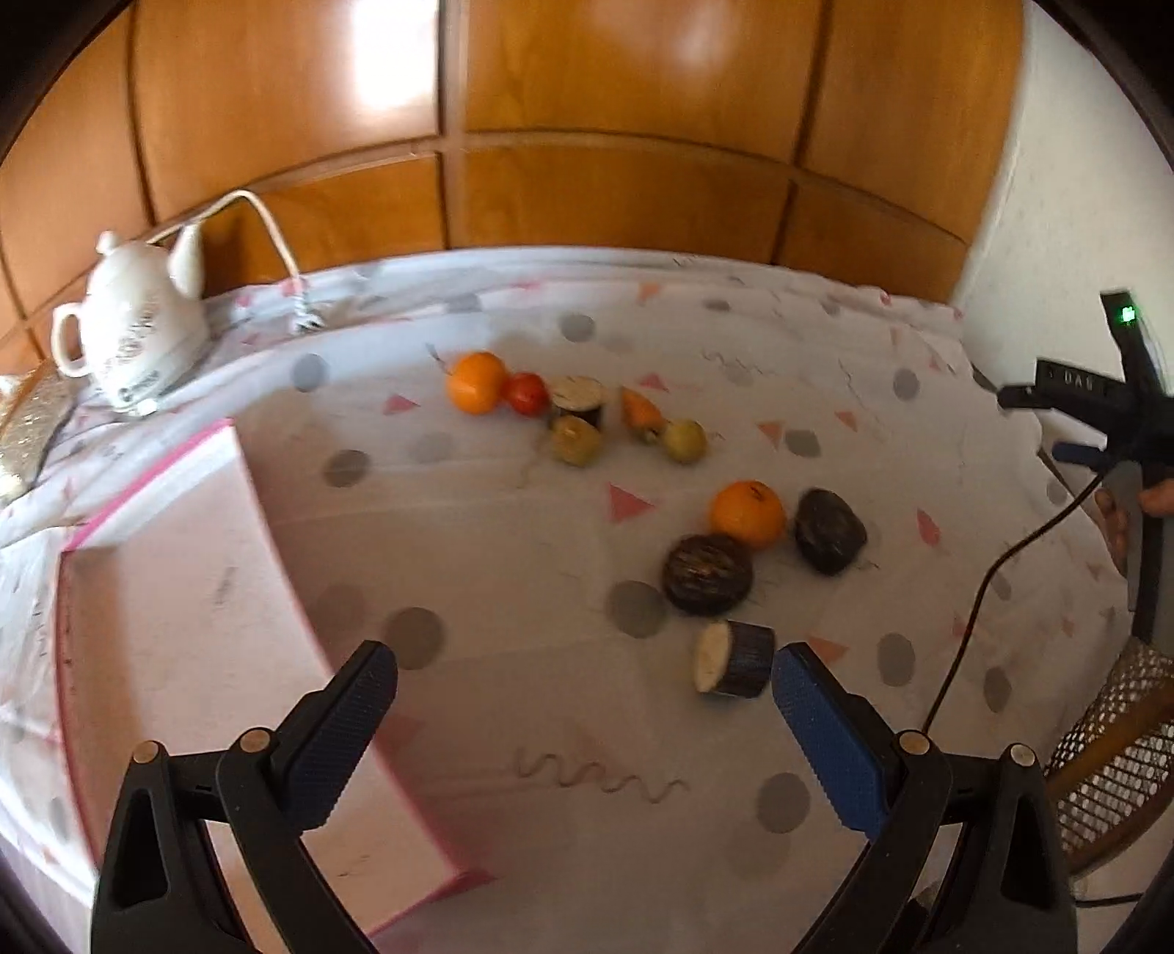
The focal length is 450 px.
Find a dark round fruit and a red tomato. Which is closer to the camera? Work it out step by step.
Dark round fruit: at (706, 573), depth: about 20.1 cm
Red tomato: at (527, 393), depth: about 27.8 cm
Comparison: 20.1 < 27.8
Answer: dark round fruit
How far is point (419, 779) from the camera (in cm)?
14.9
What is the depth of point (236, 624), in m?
0.176
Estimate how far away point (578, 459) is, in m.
0.260
